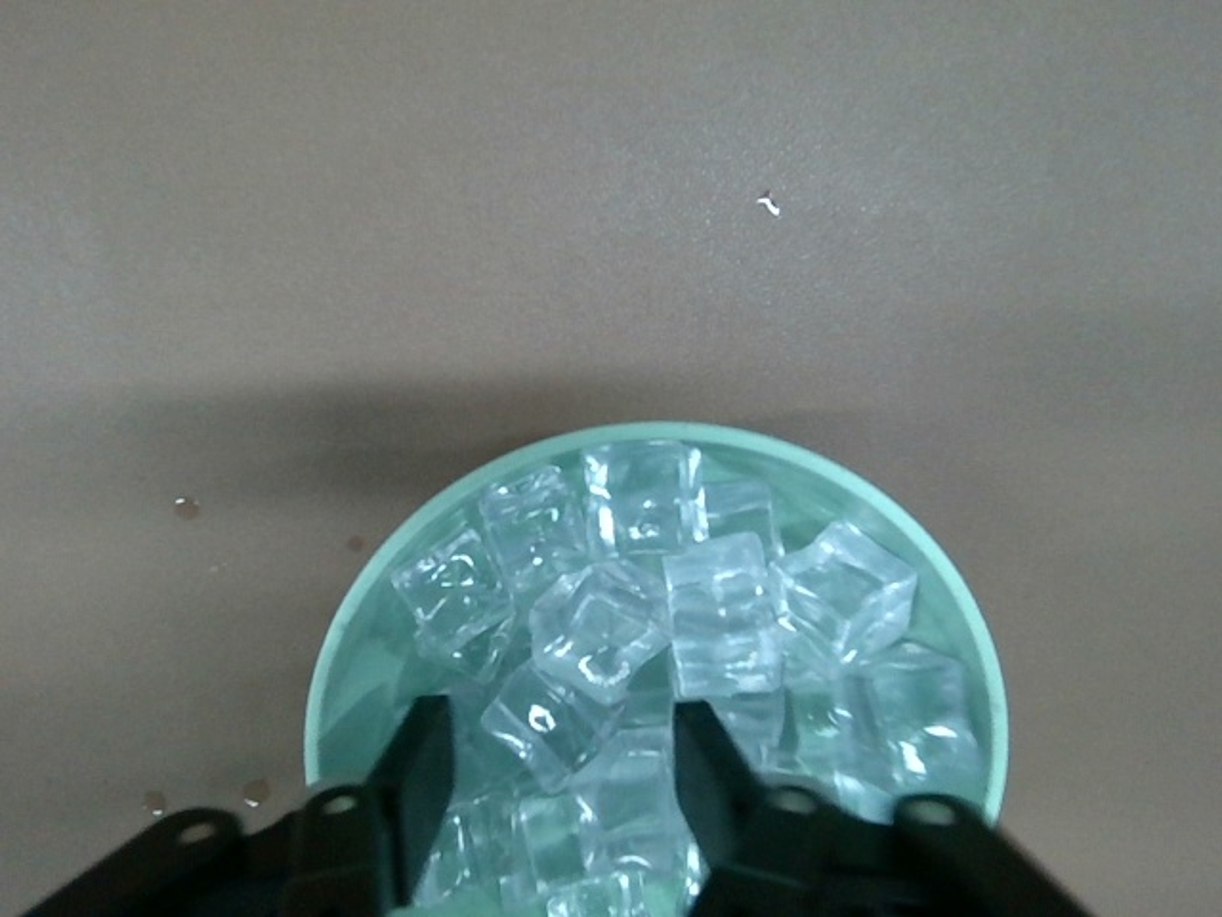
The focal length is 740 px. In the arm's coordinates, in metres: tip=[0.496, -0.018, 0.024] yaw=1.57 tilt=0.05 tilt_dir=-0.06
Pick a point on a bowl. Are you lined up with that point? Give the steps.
Bowl: pixel (382, 595)
Where the gripper would land: (566, 730)
Gap right in the picture: about -0.035 m
Gap up in the picture: about 0.035 m
Picture right, in the arm's axes = (cos(yaw), sin(yaw)) = (cos(1.57), sin(1.57)) = (0.001, 1.000)
Picture up, in the arm's axes = (-sin(yaw), cos(yaw)) = (-1.000, 0.001)
Move = gap right * picture right + gap up * picture up = -0.035 * (0.001, 1.000) + 0.035 * (-1.000, 0.001) = (-0.035, -0.035) m
Goal = tip + move = (0.496, -0.018) + (-0.035, -0.035) = (0.461, -0.053) m
Length of the move = sqrt((-0.035)^2 + (-0.035)^2) = 0.049 m
Lined up (within 0.02 m)? 0.049 >= 0.02, so no
